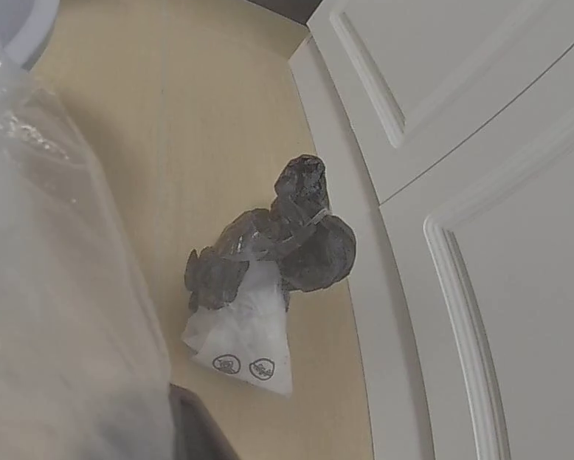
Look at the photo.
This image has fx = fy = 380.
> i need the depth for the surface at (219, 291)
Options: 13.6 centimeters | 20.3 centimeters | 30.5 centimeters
30.5 centimeters
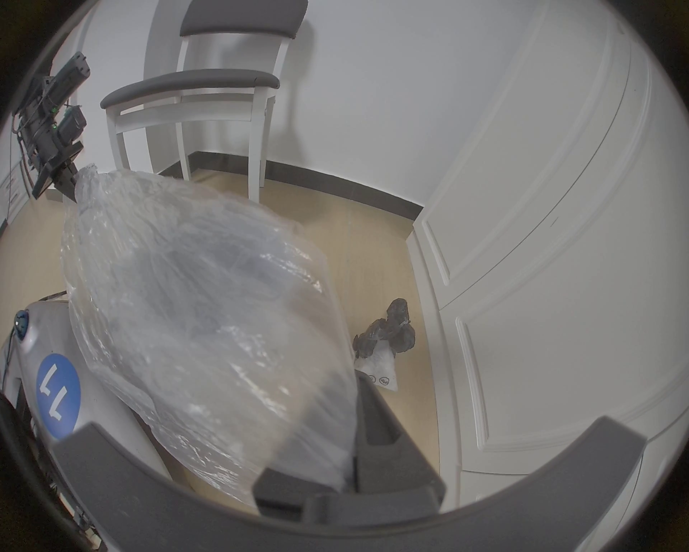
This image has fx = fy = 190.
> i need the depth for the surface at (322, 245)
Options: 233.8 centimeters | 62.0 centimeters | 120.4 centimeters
62.0 centimeters
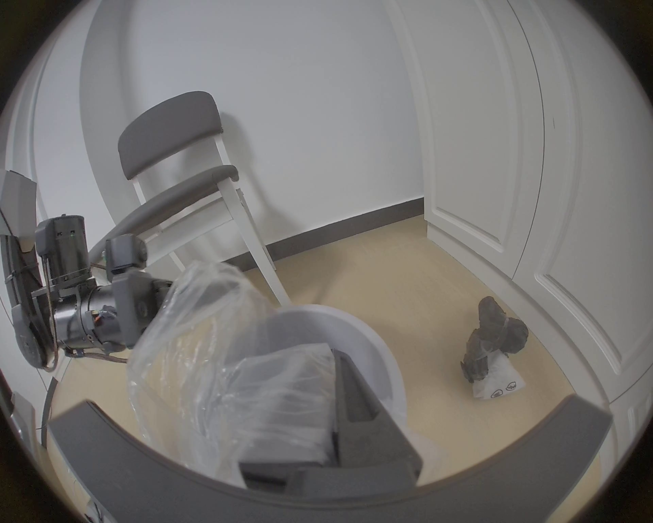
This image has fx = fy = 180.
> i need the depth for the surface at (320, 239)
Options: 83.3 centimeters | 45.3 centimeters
83.3 centimeters
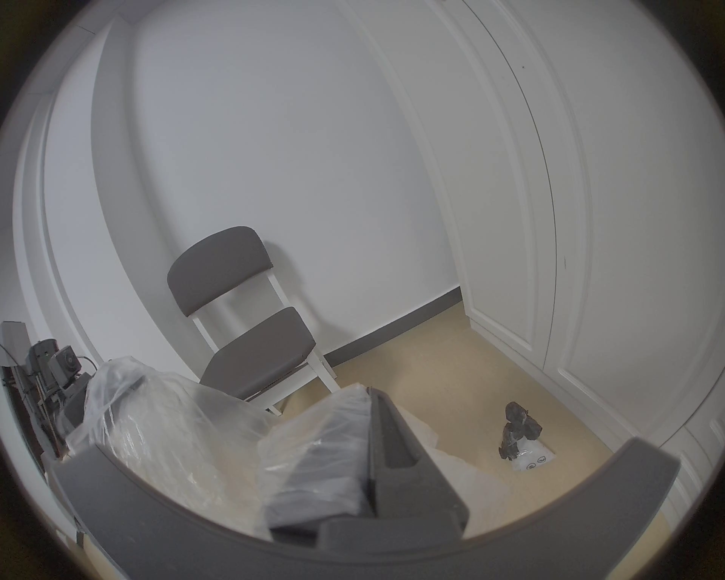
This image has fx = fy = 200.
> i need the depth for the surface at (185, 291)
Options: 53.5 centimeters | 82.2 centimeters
53.5 centimeters
